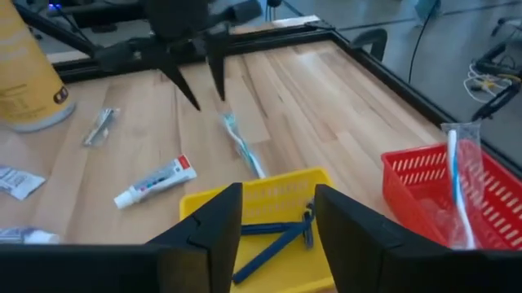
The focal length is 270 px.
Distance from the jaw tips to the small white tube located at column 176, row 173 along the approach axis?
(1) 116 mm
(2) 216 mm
(2) 216 mm

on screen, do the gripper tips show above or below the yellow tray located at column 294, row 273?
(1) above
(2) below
(1) above

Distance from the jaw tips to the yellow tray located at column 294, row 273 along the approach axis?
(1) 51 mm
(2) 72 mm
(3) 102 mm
(3) 102 mm

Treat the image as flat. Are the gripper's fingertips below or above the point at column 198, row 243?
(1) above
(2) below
(1) above

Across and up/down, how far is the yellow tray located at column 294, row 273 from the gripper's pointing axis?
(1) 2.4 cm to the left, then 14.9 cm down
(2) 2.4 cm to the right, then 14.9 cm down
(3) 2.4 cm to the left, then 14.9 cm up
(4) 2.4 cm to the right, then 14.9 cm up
(2) 2.4 cm to the right, then 14.9 cm down

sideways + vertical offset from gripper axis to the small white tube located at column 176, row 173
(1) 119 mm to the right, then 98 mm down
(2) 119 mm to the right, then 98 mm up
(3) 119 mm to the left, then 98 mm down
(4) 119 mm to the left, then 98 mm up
(3) 119 mm to the left, then 98 mm down

